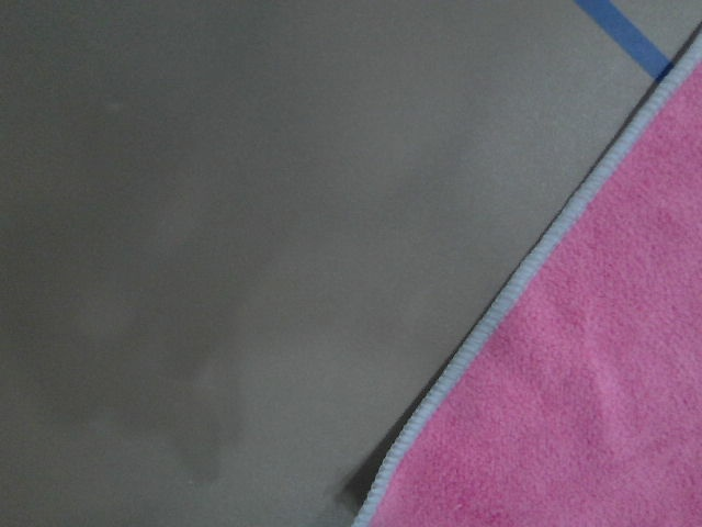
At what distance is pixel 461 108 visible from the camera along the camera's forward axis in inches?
7.15

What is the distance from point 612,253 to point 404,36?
0.366 feet

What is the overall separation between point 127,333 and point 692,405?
214 mm

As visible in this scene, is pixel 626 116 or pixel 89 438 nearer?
pixel 89 438

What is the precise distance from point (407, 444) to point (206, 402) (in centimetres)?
7.2

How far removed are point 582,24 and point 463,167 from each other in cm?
7.1

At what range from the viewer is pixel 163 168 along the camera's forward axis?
16.6 cm

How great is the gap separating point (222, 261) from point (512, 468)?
0.131 metres

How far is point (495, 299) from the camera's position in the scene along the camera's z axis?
0.615 feet

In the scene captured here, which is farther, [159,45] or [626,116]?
[626,116]

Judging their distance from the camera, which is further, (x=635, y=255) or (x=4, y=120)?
(x=635, y=255)

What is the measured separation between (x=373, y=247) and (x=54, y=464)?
127 mm

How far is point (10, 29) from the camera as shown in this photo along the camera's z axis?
6.14 inches

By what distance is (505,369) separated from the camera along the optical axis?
0.619ft

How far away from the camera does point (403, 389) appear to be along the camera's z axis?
18.3 centimetres

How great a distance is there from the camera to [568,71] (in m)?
0.188

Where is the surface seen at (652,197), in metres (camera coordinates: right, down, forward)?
(0.116, -0.026, 0.196)

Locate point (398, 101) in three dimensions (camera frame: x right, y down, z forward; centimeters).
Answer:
(1.7, -5.7, 17.8)

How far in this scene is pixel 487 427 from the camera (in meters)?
0.188

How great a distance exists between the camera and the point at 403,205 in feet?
0.590

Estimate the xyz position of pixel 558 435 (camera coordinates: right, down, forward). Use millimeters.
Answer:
(79, 64, 193)
